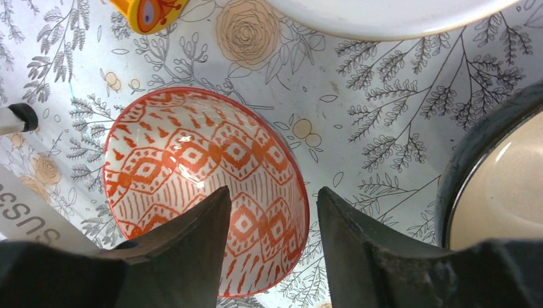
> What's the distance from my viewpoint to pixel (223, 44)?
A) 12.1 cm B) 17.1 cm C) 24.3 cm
B
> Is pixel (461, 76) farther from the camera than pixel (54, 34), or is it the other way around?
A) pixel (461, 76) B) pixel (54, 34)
B
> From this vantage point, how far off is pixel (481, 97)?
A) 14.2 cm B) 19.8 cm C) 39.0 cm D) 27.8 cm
A
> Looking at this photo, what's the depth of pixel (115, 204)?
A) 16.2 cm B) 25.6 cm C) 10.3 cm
A
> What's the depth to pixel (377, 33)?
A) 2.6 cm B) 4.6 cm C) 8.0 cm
C
